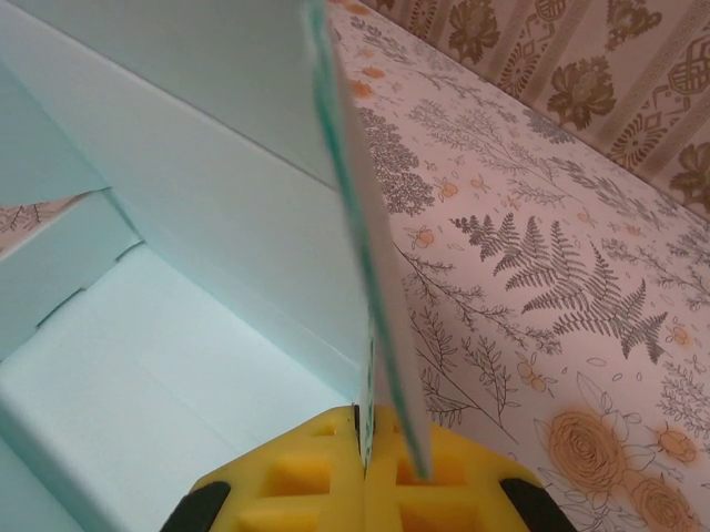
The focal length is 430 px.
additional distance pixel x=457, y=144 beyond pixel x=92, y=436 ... 20 centimeters
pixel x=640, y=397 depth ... 25 centimeters
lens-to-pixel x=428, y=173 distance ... 34 centimeters
